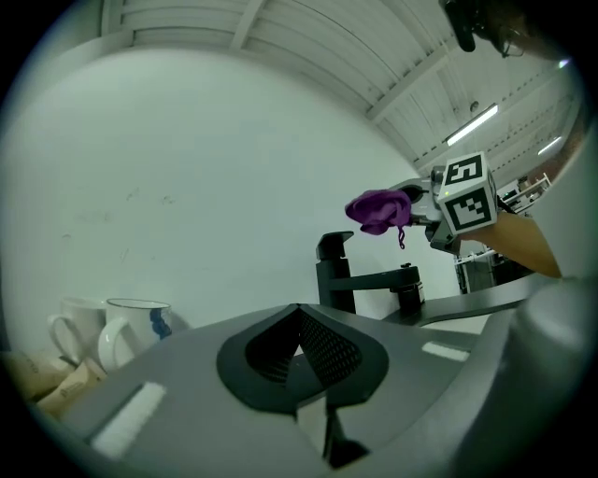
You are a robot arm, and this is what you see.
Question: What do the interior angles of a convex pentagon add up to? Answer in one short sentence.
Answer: They add up to 540 degrees.

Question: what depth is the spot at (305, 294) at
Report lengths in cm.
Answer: 24.8 cm

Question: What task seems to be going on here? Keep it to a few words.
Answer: Picking up a purple cloth-like item

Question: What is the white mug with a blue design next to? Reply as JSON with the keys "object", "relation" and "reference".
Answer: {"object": "white mug with a blue design", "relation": "next to", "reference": "another mug"}

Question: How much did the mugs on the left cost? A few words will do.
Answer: Can't tell from the photo

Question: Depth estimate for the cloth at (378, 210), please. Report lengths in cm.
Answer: 19.7 cm

